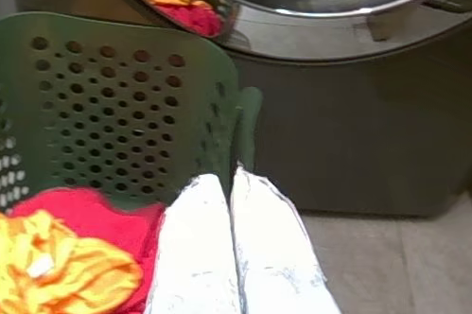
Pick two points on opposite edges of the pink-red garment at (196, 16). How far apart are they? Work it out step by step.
Physical size ≈ 6.0 cm
Edge pixels: (171, 4), (221, 29)
Size in the image = √((221 - 171)² + (29 - 4)²) = 56 px
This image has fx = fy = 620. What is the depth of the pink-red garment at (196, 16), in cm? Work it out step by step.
Distance = focal length × physical size / size in the image = 620 × 6.0 / 56 = 66.4 cm
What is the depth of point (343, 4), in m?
0.638
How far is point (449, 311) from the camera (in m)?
0.876
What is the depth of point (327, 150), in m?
0.824
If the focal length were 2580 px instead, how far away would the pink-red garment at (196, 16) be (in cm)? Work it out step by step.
Distance = focal length × physical size / size in the image = 2580 × 6.0 / 56 = 276.4 cm
